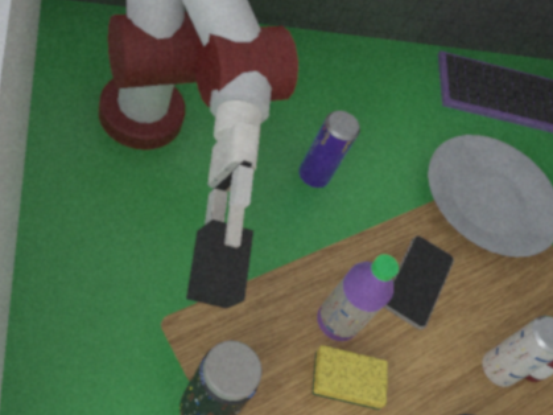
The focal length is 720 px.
Input: Compute the depth of the sponge located at x=350, y=377 in camera coordinates.
Output: Approximately 37.7 inches.
Input: Distance from the spot at x=177, y=150 to the sponge located at x=350, y=377?
Output: Approximately 16.6 inches.
Input: Determine whether the bottle located at x=358, y=298 is positioned farther from the camera than the jar located at x=221, y=387.
Output: Yes.
Input: Compared with the spot at x=294, y=188, is the spot at x=527, y=135 farther from the camera?
Output: Yes.
Input: Relative to the spot at x=194, y=394, how far back does the spot at x=495, y=0 sit?
Output: Approximately 19.9 inches.
